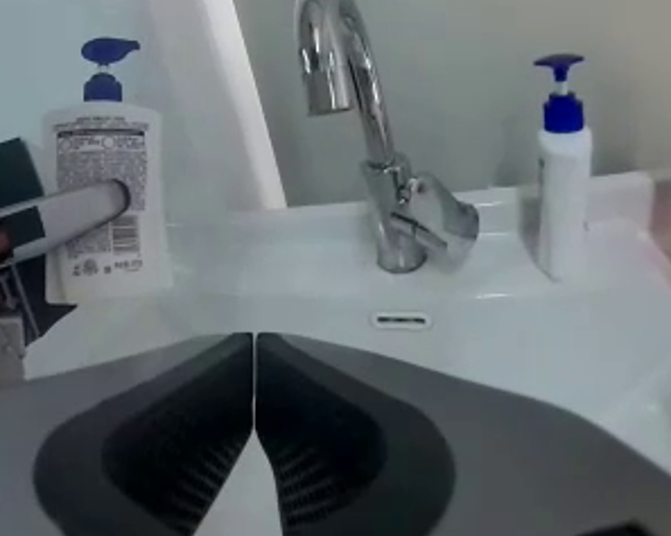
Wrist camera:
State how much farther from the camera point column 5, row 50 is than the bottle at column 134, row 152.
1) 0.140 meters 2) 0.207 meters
2
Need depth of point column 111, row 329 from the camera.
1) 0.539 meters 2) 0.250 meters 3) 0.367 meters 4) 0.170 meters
3
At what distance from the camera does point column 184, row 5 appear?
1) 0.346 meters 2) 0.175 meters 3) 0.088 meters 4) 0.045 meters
1
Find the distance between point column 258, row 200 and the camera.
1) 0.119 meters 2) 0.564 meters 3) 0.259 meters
2
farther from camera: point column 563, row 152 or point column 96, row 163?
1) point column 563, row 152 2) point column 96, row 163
1
